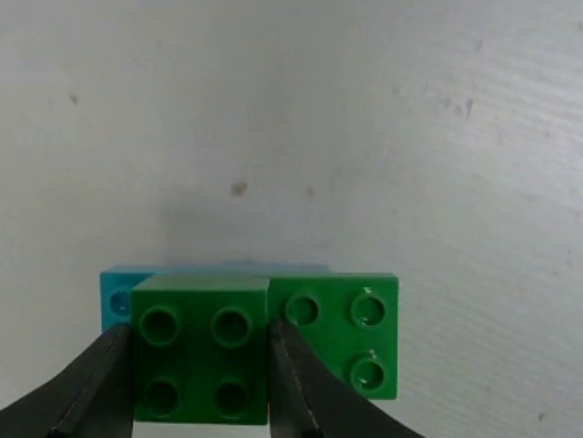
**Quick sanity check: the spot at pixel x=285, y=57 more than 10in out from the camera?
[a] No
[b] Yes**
[a]

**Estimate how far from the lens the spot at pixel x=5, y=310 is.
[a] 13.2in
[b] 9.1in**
[b]

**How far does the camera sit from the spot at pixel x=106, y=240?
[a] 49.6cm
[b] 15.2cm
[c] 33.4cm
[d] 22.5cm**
[d]

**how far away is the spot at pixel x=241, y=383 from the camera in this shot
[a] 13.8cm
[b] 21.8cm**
[a]

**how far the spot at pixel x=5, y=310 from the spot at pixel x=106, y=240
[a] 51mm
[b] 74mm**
[a]

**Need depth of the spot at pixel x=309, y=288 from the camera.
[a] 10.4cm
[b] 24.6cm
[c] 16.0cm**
[c]

